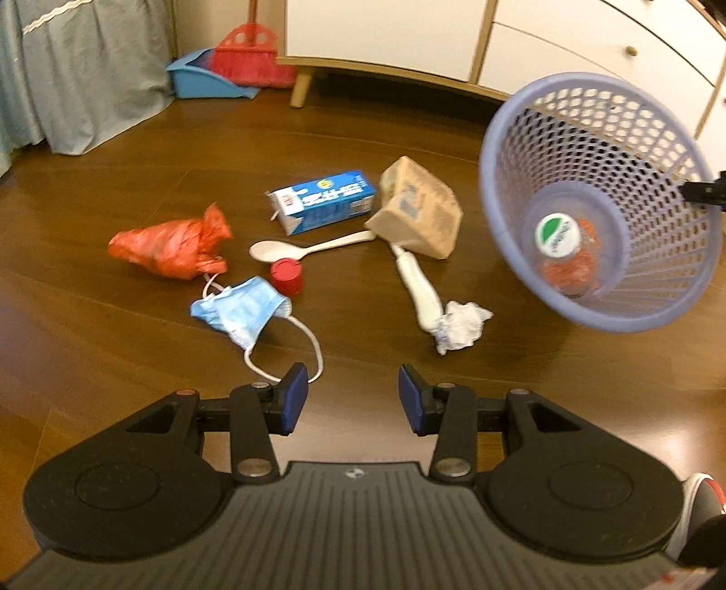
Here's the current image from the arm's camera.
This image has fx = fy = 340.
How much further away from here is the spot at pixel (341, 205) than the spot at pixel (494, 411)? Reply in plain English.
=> Subtracting the depth of the spot at pixel (494, 411) from that of the spot at pixel (341, 205) gives 326 millimetres.
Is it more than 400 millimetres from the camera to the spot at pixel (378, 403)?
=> no
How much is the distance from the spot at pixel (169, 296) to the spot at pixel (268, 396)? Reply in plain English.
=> The direct distance between the spot at pixel (169, 296) and the spot at pixel (268, 396) works out to 307 millimetres.
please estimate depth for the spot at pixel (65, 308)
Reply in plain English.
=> The spot at pixel (65, 308) sits 315 millimetres from the camera.
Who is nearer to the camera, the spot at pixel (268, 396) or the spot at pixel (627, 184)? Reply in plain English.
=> For the spot at pixel (268, 396) versus the spot at pixel (627, 184), closer to the camera is the spot at pixel (268, 396).
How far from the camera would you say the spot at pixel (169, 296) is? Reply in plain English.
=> From where the picture was taken, the spot at pixel (169, 296) is about 344 millimetres away.
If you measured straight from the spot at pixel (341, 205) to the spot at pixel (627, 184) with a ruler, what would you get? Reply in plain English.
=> As the crow flies, the spot at pixel (341, 205) to the spot at pixel (627, 184) is 345 millimetres.
